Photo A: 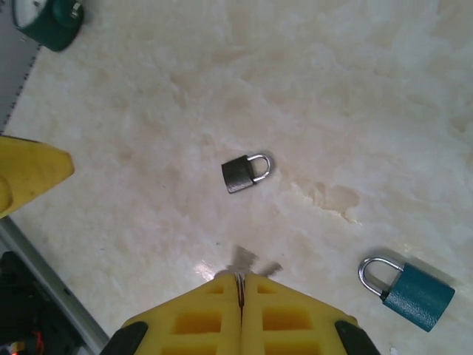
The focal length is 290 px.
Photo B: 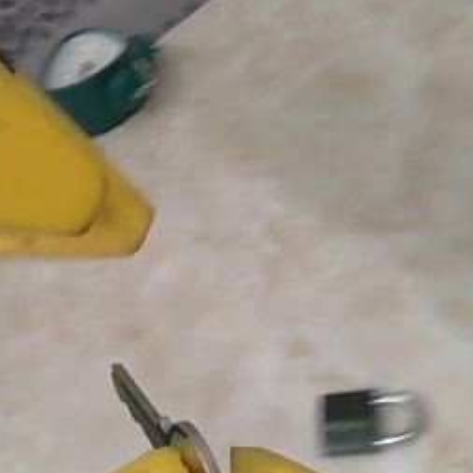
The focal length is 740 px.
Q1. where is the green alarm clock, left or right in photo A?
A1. Left

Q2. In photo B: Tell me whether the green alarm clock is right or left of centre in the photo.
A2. Left

